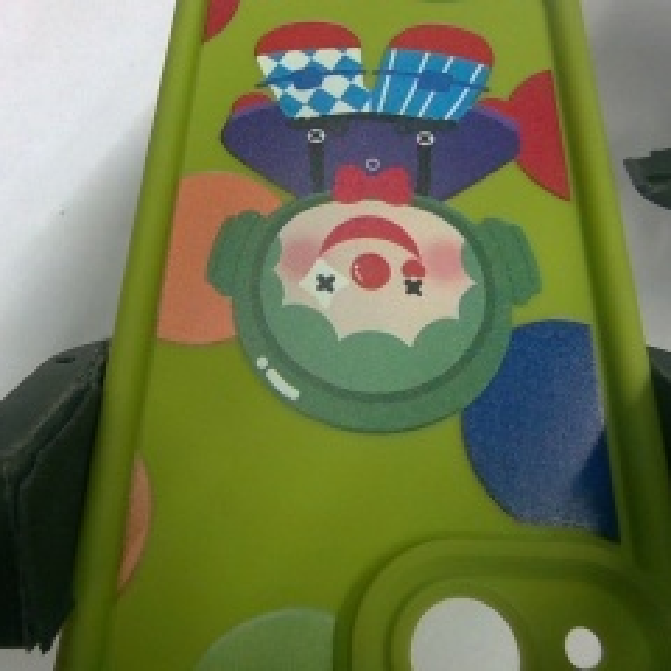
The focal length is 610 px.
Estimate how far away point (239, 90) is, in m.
0.095
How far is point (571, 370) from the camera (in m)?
0.077
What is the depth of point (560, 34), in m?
0.096
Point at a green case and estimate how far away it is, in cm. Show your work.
Location: (378, 485)
Endpoints: (116, 335), (641, 335)
Span in pixels = 641 - 116 = 525 px
Physical span ≈ 6.7 cm
Depth = focal length * physical span / span in pixels = 610 * 6.7 / 525 = 7.8 cm
